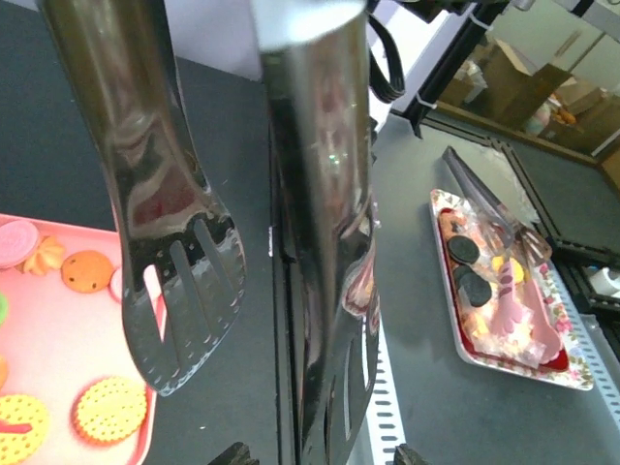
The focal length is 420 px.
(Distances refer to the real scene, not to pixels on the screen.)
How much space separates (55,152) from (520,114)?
11.099 ft

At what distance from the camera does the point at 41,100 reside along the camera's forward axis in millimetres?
491

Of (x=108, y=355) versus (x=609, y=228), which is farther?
(x=609, y=228)

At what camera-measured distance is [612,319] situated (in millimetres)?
670

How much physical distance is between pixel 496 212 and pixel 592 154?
3.625m

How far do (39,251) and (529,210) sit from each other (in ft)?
2.562

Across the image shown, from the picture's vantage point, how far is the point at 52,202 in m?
0.416

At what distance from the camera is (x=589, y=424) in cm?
50.8

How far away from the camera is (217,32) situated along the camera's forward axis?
679mm

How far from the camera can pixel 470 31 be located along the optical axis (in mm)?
692

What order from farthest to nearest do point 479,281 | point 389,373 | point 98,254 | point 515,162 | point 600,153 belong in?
point 600,153 > point 515,162 > point 479,281 > point 389,373 > point 98,254

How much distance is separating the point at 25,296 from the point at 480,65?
3488 millimetres

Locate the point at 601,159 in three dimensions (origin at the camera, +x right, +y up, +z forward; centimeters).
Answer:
(247.9, 62.4, 349.2)

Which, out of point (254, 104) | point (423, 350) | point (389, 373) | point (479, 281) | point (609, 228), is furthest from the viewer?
point (609, 228)

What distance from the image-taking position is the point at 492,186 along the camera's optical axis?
2.606 ft

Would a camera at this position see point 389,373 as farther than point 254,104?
No

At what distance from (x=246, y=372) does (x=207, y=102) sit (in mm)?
396

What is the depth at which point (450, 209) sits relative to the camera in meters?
0.645

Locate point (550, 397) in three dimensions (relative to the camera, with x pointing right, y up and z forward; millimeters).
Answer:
(300, -206, 511)

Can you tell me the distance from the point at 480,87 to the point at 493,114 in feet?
0.752

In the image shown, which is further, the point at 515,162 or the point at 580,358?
the point at 515,162

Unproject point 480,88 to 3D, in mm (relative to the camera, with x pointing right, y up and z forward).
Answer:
(1289, 1084, 3134)

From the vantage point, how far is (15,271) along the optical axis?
361 mm
